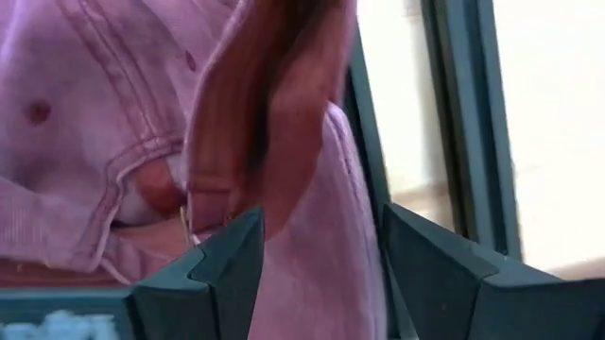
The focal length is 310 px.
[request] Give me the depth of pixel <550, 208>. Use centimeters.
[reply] Approximately 15.2 cm.
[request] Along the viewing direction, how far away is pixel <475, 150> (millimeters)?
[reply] Approximately 138 mm.
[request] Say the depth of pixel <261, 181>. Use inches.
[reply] Approximately 4.8 in.
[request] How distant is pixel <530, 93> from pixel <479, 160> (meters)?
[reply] Approximately 0.041 m.
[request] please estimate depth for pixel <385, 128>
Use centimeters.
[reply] Approximately 14.7 cm.
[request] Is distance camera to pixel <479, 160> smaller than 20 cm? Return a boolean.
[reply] True
